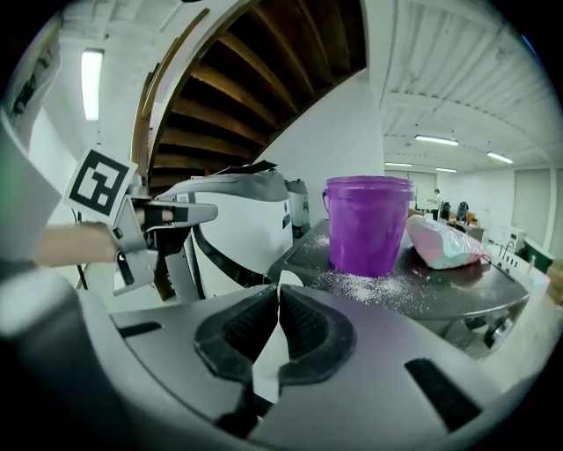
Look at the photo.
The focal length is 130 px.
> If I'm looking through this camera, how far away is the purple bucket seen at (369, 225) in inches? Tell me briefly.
Around 7.1 in.
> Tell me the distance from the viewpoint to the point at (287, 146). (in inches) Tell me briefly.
58.4 in or so.
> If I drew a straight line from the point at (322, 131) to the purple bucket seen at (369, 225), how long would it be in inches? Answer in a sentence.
My estimate is 60.9 in.
